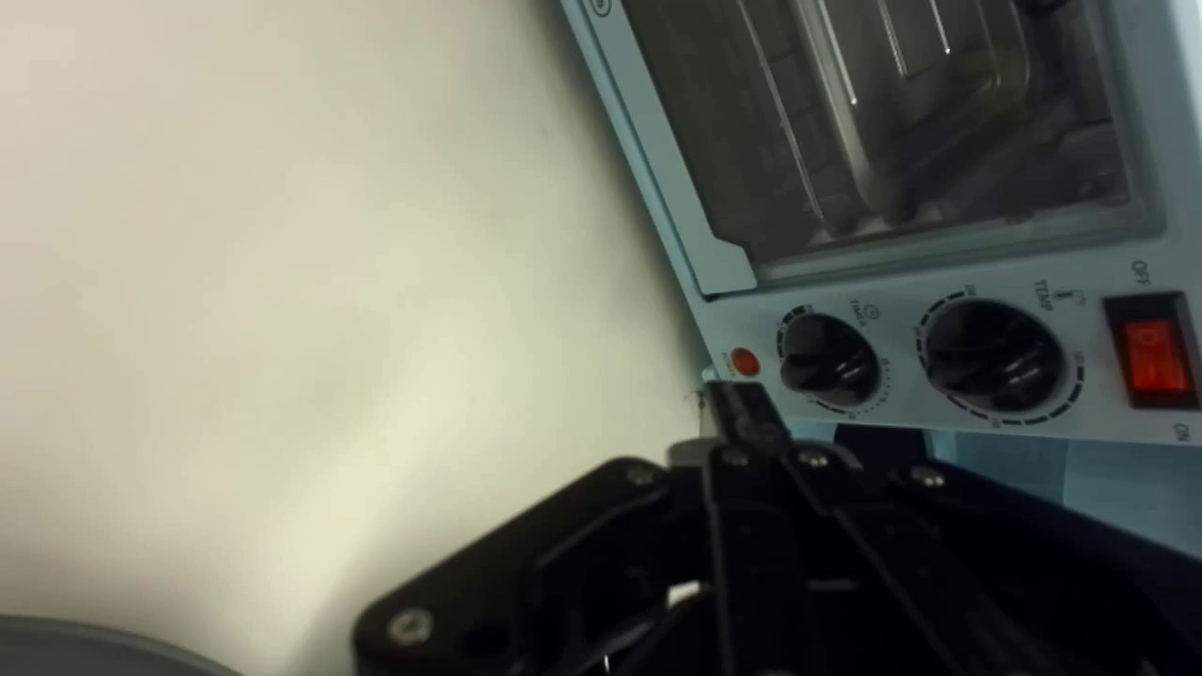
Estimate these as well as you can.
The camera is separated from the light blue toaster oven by 20.7 cm.
